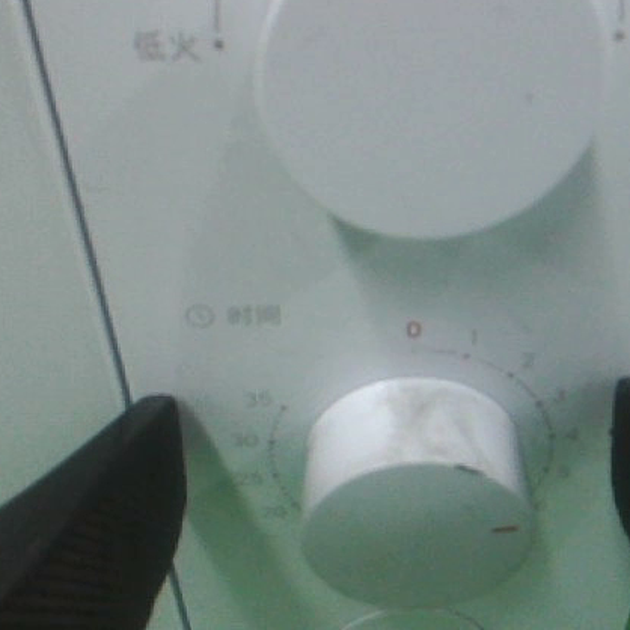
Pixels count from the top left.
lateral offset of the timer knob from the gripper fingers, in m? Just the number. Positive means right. 0.004
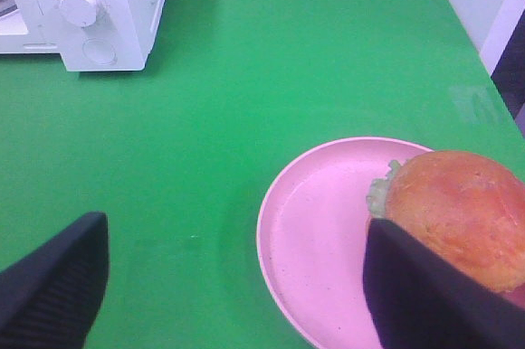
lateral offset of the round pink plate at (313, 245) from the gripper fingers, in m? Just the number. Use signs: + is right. 0.057
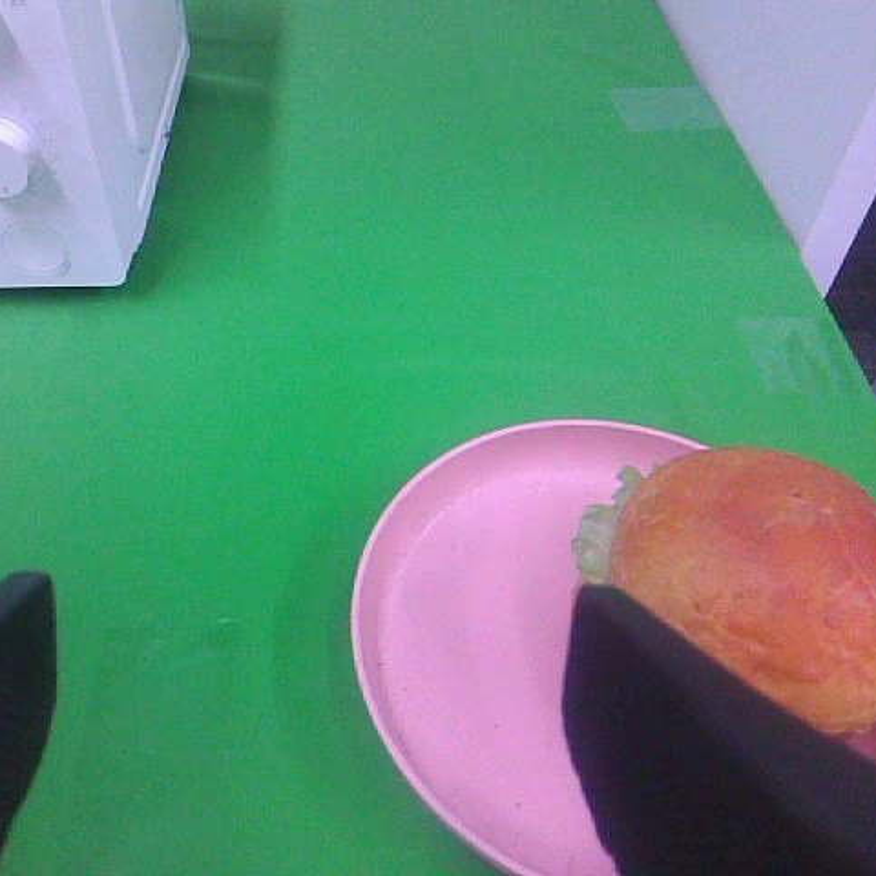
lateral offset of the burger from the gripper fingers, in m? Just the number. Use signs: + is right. 0.121
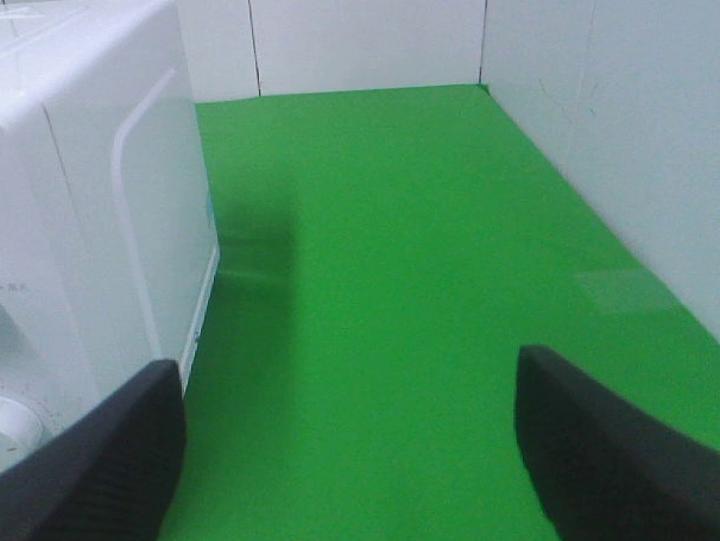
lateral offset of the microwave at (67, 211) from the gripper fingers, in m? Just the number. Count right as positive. -0.110
